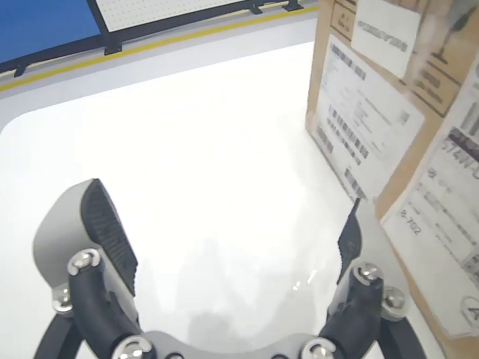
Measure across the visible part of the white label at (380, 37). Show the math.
Physical span: about 2.8 cm
Endpoints: (373, 60), (392, 4)
Apparent span = sqrt((392 - 373)^2 + (60 - 4)^2) = 59 px
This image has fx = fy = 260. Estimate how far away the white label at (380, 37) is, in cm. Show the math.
Distance from the camera = focal length * physical span / apparent span = 260 * 2.8 / 59 = 12.3 cm
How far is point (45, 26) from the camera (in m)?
1.71
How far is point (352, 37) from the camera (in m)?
0.15
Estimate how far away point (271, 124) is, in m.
0.27
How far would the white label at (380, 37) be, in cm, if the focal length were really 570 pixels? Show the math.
Distance from the camera = focal length * physical span / apparent span = 570 * 2.8 / 59 = 27.1 cm
